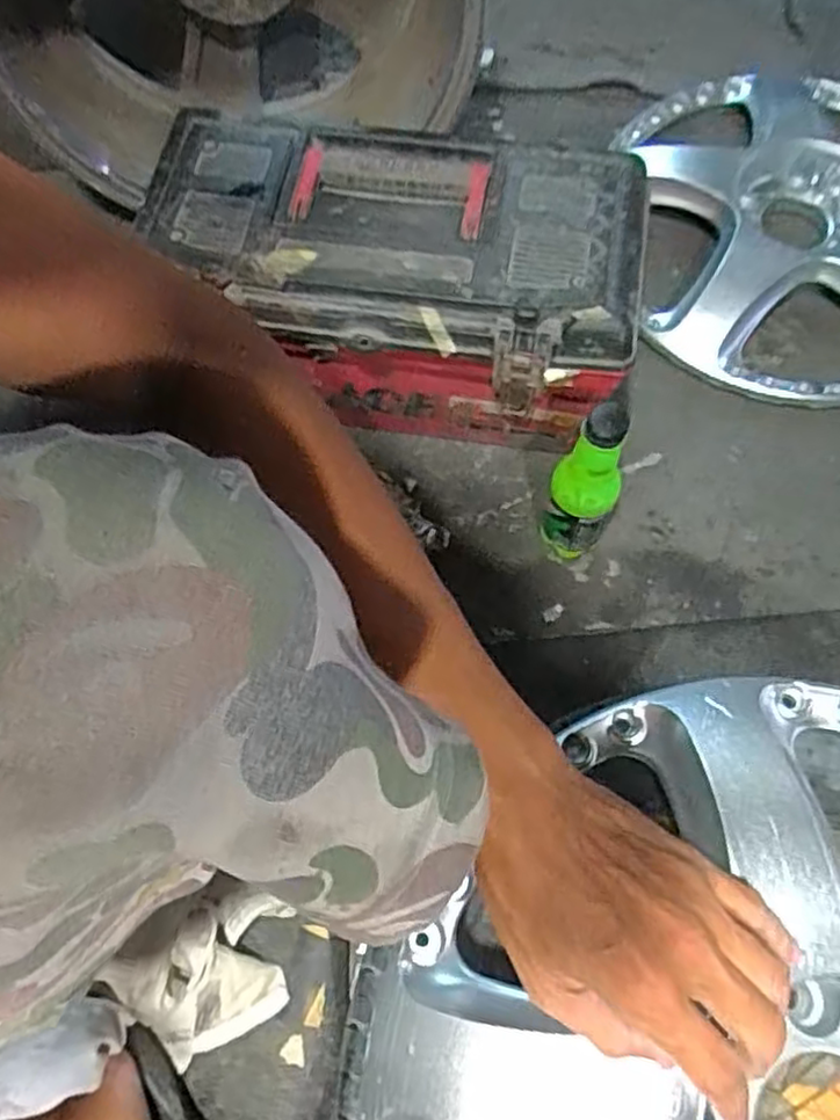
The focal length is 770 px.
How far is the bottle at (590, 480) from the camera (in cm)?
62.9
